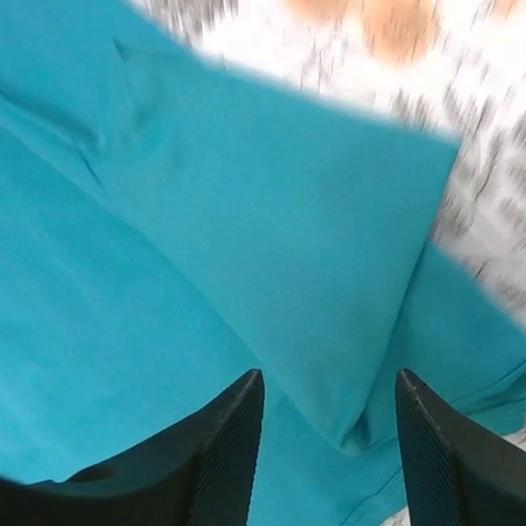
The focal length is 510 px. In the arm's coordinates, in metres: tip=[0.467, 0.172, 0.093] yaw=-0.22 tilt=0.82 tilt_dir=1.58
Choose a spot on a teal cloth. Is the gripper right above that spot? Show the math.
Teal cloth: at (154, 224)
Going straight down, the gripper lands at: (366, 350)
Gap right in the picture ~ -0.098 m
Gap up in the picture ~ 0.053 m
Picture right, in the arm's axes = (cos(yaw), sin(yaw)) = (cos(-0.22), sin(-0.22)) = (0.976, -0.218)
Picture up, in the arm's axes = (-sin(yaw), cos(yaw)) = (0.218, 0.976)
Move = gap right * picture right + gap up * picture up = -0.098 * (0.976, -0.218) + 0.053 * (0.218, 0.976) = (-0.084, 0.073) m
Target = tip + move = (0.467, 0.172) + (-0.084, 0.073) = (0.383, 0.245) m
Length of the move = sqrt((-0.084)**2 + 0.073**2) = 0.111 m
Lined up (within 0.02 m)? 0.111 >= 0.02, so no
